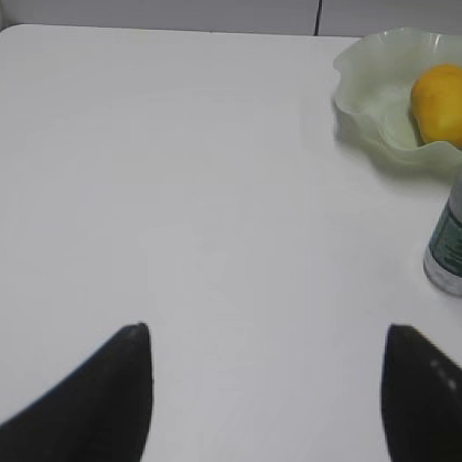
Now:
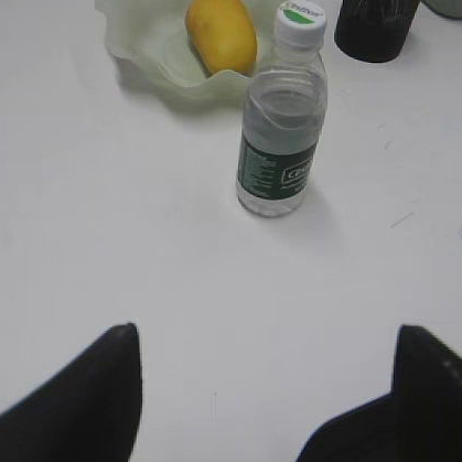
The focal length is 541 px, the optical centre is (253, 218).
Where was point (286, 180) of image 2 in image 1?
out of view
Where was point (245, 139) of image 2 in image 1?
[449, 210]
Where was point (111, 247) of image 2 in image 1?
[292, 278]
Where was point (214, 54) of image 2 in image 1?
[433, 125]
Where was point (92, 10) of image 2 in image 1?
[326, 68]
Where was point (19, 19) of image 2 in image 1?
[264, 66]
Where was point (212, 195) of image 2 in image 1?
[397, 257]
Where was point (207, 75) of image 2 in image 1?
[420, 144]
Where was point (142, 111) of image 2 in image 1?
[349, 164]
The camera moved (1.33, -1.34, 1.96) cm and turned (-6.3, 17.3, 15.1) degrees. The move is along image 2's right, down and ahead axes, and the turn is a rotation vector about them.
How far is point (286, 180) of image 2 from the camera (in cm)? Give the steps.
Same point in image 1: out of view, so can't triangulate
Depth ≈ 40.1 cm
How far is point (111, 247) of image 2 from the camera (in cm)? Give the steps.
Same point in image 1: (292, 278)
Lens distortion: small
Without the rotation = (292, 278) rotated by (6.3, -17.3, -15.1) degrees = (135, 229)
Parallax in x = 135 - 111 = 24 px
Pixels from centre = 135 - 253 = -118 px
Depth = (focal length · move right - pixels from centre · move ahead) / parallax = (541 · 1.33 - (-118) · 1.96) / 24 = (719.53 - (-231.28)) / 24 = 950.81 / 24 = 39.6 cm
